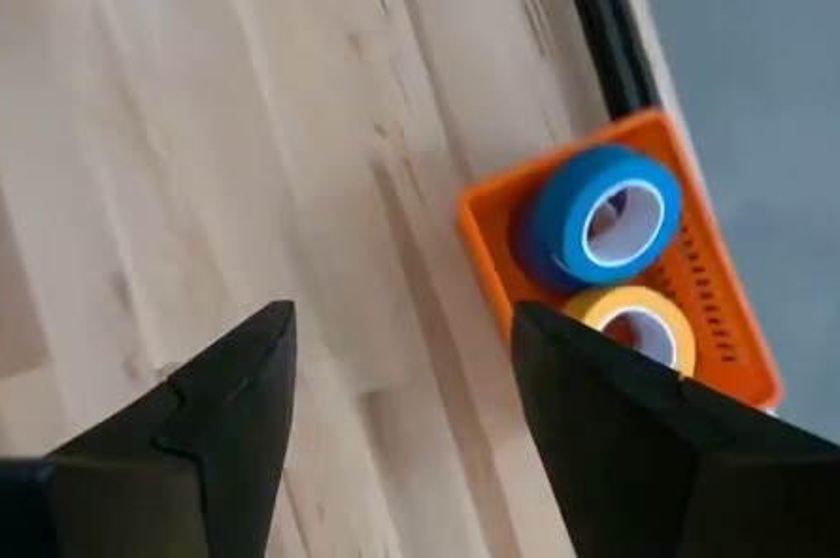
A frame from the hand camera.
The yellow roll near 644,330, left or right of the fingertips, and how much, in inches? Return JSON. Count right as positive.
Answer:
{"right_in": 5}
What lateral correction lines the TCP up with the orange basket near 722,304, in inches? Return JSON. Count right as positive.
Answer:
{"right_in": 7}
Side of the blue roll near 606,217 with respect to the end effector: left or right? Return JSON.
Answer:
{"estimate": "right"}
